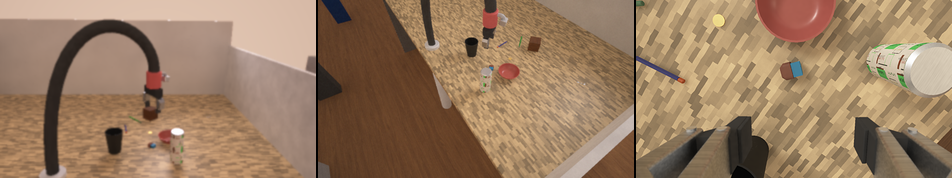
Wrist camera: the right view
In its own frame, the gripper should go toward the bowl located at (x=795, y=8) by 13 millimetres to the left and 113 millimetres up.
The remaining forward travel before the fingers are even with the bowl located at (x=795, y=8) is 192 millimetres.
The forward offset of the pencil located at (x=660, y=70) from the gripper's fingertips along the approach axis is 199 millimetres.
